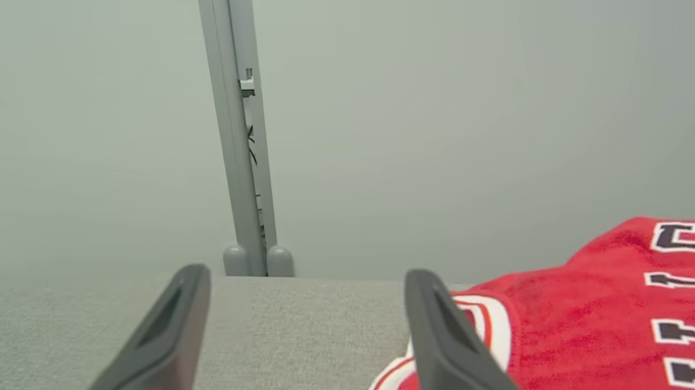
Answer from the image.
<question>Give me the range from the camera to point (620, 98). (Unit: cm)</question>
<answer>Estimated at 63.7cm.</answer>
<question>Is the gap between the camera and point (57, 209) smaller than 39cm?</question>
<answer>no</answer>
<question>What is the direct line distance between point (56, 154) and point (50, 343)? (Unit: cm)</question>
<answer>Somewhere around 50.6cm.</answer>
<question>Give me the depth of point (25, 117). (Unit: cm)</question>
<answer>Roughly 74.9cm.</answer>
<question>From this vantage point, how far off is point (645, 105)? (Unit: cm)</question>
<answer>Around 63.5cm.</answer>
